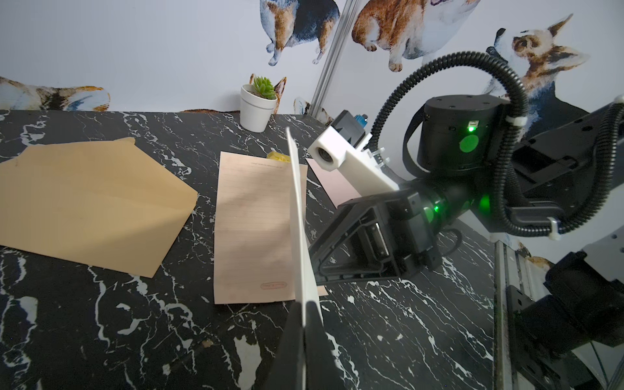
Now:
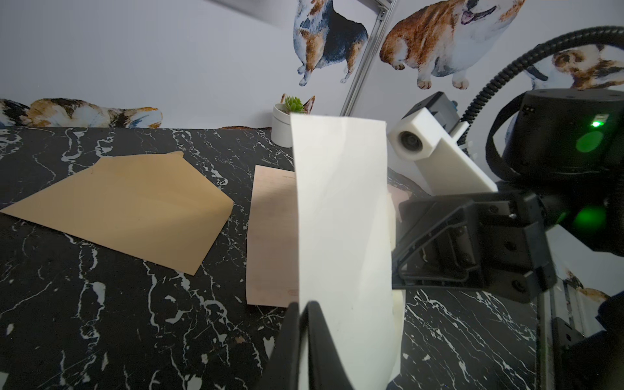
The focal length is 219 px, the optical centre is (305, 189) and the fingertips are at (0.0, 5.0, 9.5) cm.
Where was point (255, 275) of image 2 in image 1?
[224, 271]
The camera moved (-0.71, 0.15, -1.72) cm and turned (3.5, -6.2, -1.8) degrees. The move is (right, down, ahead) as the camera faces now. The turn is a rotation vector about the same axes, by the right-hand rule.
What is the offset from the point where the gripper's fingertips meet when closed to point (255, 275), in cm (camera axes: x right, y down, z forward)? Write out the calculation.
Match in image 1: (224, 271)
Lens distortion: small
With the camera's turn undone = (224, 271) rotated by (-3.5, 6.2, 1.8) degrees = (246, 281)
Parallax in x = 246 - 255 = -9 px, too small to triangulate
Depth ~ 27.7 cm
Right of the camera ~ -6.3 cm
Down from the camera ~ 10.1 cm
From the fingertips = (right, down, depth) - fingertips = (-6.3, 10.1, 27.7) - (0.0, 5.0, 9.5) = (-6.3, 5.1, 18.2) cm
If I closed now, would that point be between the fingertips? no
